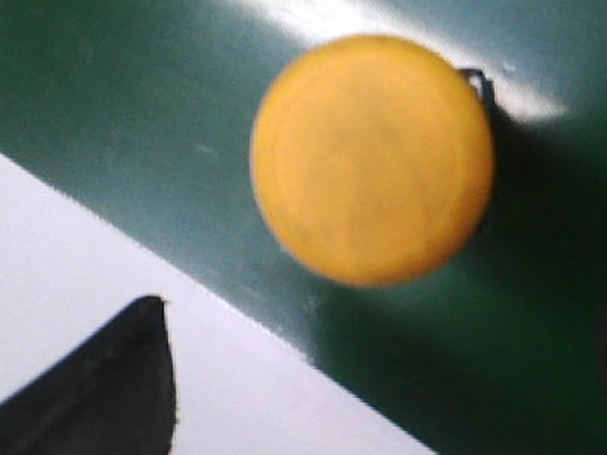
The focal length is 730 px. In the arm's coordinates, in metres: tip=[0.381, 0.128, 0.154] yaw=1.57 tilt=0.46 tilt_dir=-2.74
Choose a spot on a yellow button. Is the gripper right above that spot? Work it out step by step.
Yellow button: pixel (373, 156)
Where the gripper would land: (443, 288)
Error right in the picture ≈ 0.000 m
Error up in the picture ≈ 0.029 m
Picture right, in the arm's axes = (cos(yaw), sin(yaw)) = (cos(1.57), sin(1.57)) = (0.001, 1.000)
Picture up, in the arm's axes = (-sin(yaw), cos(yaw)) = (-1.000, 0.001)
Move = error right × picture right + error up × picture up = 0.000 × (0.001, 1.000) + 0.029 × (-1.000, 0.001) = (-0.029, 0.000) m
New position = tip + move = (0.381, 0.128) + (-0.029, 0.000) = (0.352, 0.128) m
Distance to move = √((-0.029)² + 0.000²) = 0.029 m
Lined up (within 0.02 m)? 0.029 ≥ 0.02, so no
